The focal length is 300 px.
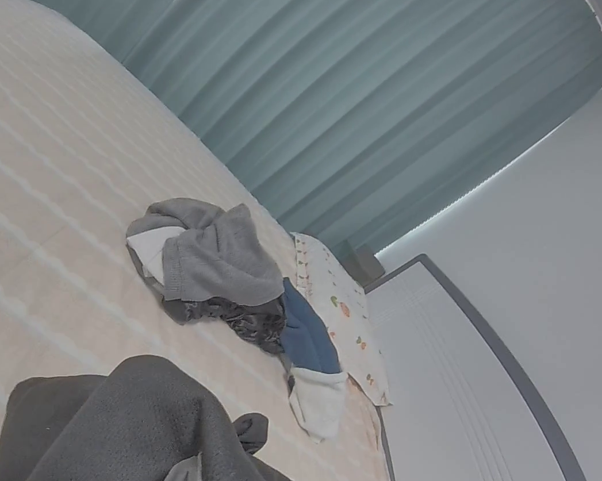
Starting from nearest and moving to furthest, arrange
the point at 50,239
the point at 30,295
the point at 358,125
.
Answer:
the point at 30,295, the point at 50,239, the point at 358,125

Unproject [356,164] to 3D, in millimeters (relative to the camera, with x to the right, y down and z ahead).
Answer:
(298, -398, 1639)

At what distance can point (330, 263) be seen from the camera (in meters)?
1.196

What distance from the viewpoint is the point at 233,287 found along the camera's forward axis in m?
0.408

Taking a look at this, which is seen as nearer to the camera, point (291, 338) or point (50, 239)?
point (50, 239)

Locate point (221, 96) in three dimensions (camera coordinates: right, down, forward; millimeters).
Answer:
(-360, -739, 1454)

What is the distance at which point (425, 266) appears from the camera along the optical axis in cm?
136.2

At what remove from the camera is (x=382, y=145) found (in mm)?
1608

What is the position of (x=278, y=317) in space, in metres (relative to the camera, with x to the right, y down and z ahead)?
(-0.037, 0.136, 0.527)

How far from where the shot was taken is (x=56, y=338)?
19.8 centimetres

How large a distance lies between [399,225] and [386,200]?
6.77 inches

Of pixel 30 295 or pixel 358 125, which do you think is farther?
pixel 358 125

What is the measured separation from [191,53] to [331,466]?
5.712 feet

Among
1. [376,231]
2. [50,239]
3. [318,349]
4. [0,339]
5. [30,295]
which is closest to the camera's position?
[0,339]

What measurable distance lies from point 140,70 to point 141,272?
1.501 meters

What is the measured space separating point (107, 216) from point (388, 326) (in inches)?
42.69

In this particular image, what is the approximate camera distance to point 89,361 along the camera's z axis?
21.4cm

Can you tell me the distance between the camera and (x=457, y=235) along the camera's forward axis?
144.0 centimetres

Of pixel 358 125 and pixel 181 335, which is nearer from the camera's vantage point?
pixel 181 335

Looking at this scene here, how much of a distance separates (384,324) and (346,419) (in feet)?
1.876

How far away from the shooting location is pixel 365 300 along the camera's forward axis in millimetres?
1360

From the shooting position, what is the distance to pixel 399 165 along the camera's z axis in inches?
65.15

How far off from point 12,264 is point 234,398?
12.85 inches
